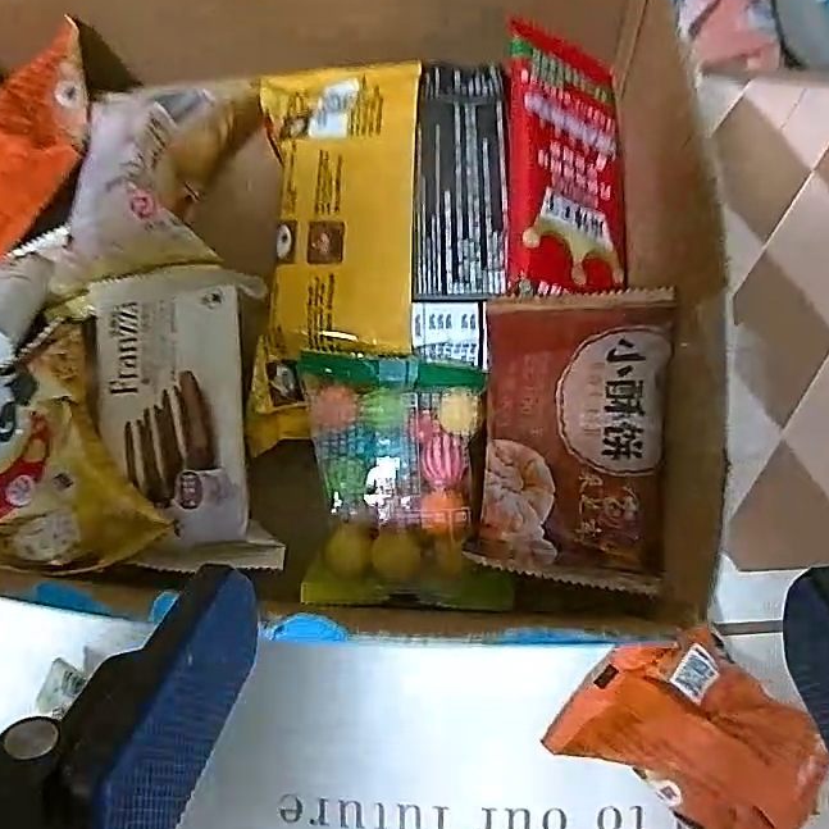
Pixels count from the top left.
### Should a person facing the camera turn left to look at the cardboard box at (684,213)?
yes

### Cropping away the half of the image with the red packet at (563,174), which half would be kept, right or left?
left

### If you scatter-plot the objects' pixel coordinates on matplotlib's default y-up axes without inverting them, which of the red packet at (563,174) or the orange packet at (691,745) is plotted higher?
the orange packet

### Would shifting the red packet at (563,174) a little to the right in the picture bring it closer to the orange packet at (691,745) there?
yes

